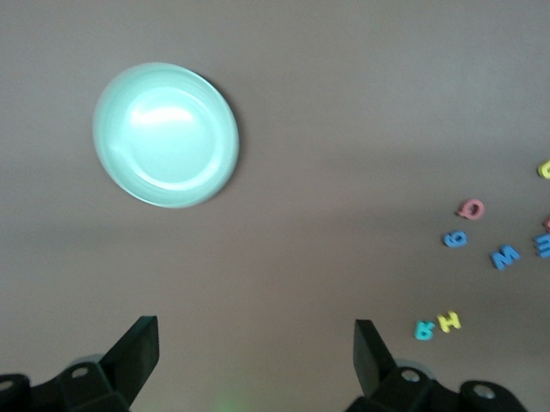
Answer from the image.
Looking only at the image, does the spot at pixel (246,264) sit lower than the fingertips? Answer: No.
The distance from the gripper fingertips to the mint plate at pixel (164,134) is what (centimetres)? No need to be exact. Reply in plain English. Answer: From the end effector fingertips to the mint plate at pixel (164,134) it is 40 cm.
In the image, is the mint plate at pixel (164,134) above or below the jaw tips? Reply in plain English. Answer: The mint plate at pixel (164,134) appears above the jaw tips in the image.
